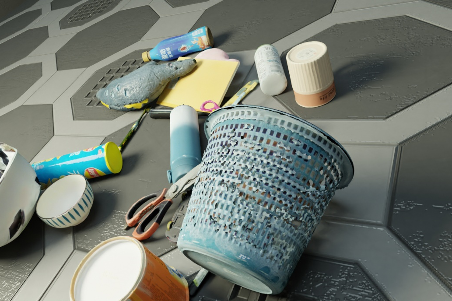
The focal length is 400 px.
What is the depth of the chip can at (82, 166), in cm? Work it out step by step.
Edges: (38, 178), (121, 155)
Physical size across the line of sight ~ 19.8 cm
Size in pixels = sqrt((121 - 38)**2 + (178 - 155)**2) = 86 px
Distance = focal length * physical size / size in pixels = 400 * 19.8 / 86 = 92.1 cm
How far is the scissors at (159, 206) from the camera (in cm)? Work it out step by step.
Edges: (200, 163), (138, 239)
Physical size across the line of sight ~ 17.5 cm
Size in pixels = sqrt((200 - 138)**2 + (239 - 163)**2) = 98 px
Distance = focal length * physical size / size in pixels = 400 * 17.5 / 98 = 71.4 cm
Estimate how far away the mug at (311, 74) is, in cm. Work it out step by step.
Edges: (304, 42), (317, 106)
Physical size across the line of sight ~ 13.4 cm
Size in pixels = sqrt((317 - 304)**2 + (106 - 42)**2) = 65 px
Distance = focal length * physical size / size in pixels = 400 * 13.4 / 65 = 82.5 cm
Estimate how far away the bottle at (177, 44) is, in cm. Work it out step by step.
Edges: (141, 57), (212, 35)
Physical size across the line of sight ~ 22.1 cm
Size in pixels = sqrt((212 - 141)**2 + (57 - 35)**2) = 74 px
Distance = focal length * physical size / size in pixels = 400 * 22.1 / 74 = 119.5 cm
